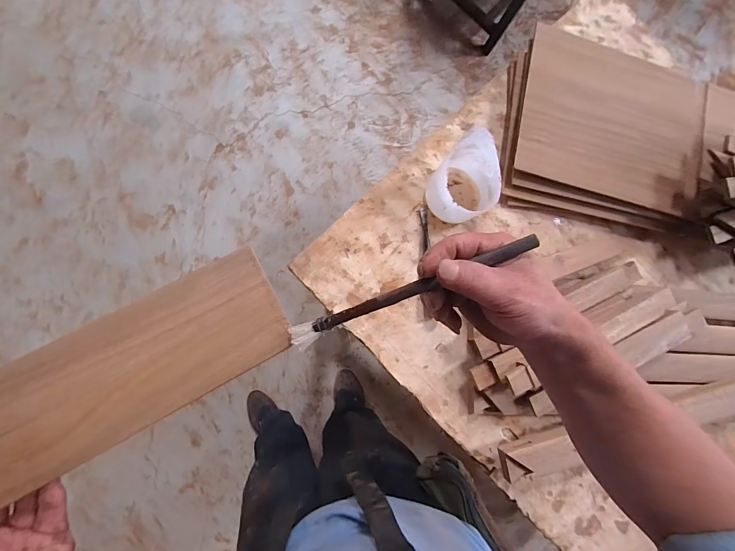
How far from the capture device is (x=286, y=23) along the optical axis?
52.05 inches

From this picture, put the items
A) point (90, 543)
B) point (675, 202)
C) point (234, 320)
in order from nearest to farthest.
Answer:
point (234, 320), point (675, 202), point (90, 543)

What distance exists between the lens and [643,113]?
0.57 metres

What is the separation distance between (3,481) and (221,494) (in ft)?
3.47

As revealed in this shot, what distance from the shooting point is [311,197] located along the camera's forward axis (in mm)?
1281

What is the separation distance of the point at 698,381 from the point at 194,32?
1.75 meters

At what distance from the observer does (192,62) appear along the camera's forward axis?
4.107 ft

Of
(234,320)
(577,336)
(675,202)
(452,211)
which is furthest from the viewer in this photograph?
(675,202)

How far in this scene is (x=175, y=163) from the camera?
122.9cm

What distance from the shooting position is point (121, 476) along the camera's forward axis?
1072 millimetres

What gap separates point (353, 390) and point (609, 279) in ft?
2.83

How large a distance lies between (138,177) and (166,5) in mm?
650

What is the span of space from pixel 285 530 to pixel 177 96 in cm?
138.6

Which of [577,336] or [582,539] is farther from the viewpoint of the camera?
[582,539]

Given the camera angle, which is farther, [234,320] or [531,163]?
[531,163]

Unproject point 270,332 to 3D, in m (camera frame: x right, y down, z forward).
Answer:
(-0.082, 0.048, 0.290)

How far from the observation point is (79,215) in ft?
3.78

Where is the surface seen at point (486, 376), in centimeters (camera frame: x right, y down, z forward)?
(17.4, 14.8, 50.0)

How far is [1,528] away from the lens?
262 mm

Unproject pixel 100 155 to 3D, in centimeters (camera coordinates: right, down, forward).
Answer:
(-91.8, -41.4, 118.0)

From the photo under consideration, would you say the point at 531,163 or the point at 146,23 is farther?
the point at 146,23

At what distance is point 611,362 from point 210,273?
1.088 feet

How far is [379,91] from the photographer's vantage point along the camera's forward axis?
1.34 m
